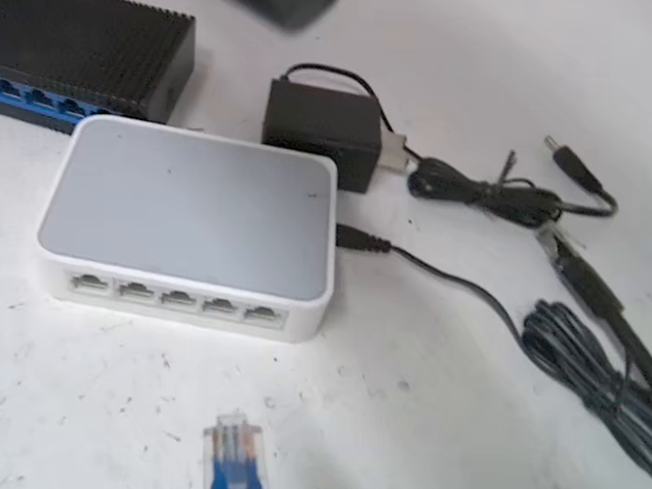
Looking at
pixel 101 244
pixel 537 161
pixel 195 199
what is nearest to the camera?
pixel 101 244

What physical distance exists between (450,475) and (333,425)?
39 millimetres

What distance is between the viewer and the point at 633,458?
22.1cm

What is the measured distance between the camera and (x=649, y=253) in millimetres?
287

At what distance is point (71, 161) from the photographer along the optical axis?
208mm

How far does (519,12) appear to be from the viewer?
39.5 centimetres

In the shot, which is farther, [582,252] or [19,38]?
[582,252]

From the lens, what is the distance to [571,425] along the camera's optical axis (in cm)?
22.4

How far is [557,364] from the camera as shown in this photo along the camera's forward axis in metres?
0.23

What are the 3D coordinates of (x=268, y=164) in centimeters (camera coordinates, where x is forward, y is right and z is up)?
(23.1, -2.4, 2.9)

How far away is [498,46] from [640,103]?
82 mm

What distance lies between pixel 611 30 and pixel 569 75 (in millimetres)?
70

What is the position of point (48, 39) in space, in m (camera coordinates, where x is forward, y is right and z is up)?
(0.237, -0.118, 0.082)

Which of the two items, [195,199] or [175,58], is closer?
[195,199]

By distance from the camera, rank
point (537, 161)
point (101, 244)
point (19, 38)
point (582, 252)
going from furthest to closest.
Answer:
point (537, 161), point (582, 252), point (19, 38), point (101, 244)

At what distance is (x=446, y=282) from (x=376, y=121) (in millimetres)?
69

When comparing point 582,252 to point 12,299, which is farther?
point 582,252

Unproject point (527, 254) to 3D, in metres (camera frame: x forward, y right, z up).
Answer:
(0.269, 0.083, -0.004)

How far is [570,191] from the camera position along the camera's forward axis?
0.30 meters

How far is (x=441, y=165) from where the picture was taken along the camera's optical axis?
0.27m

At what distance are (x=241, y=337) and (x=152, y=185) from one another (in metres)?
0.06

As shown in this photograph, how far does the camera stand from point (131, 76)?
23.5cm

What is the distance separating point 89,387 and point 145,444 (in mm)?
25
